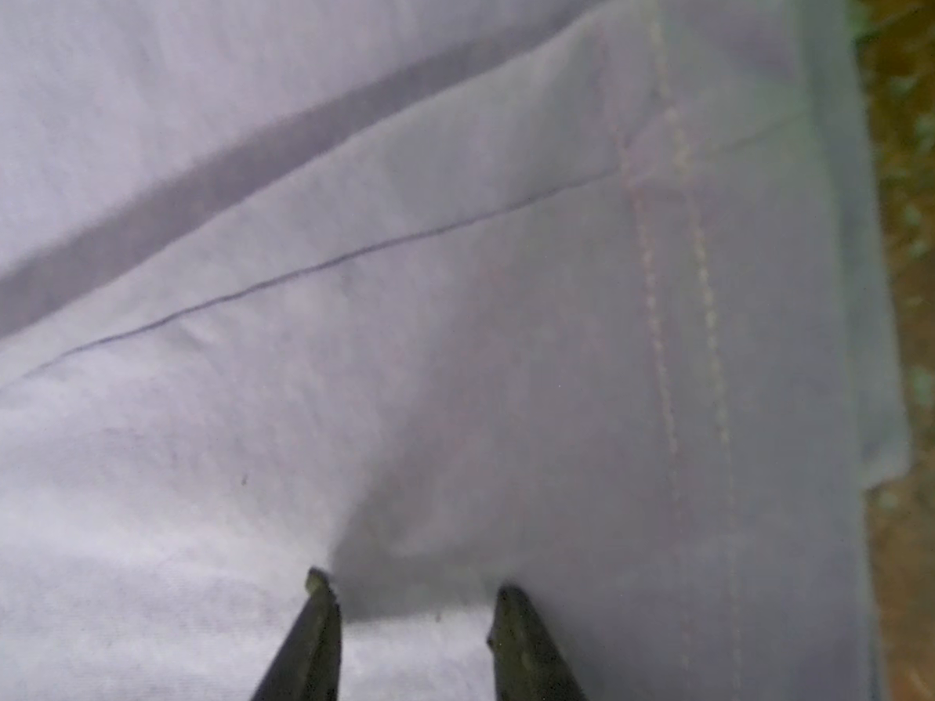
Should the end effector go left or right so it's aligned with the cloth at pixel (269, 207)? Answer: left
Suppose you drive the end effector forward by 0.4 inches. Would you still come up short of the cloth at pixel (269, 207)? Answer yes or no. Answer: yes
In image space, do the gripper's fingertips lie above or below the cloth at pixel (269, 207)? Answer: below
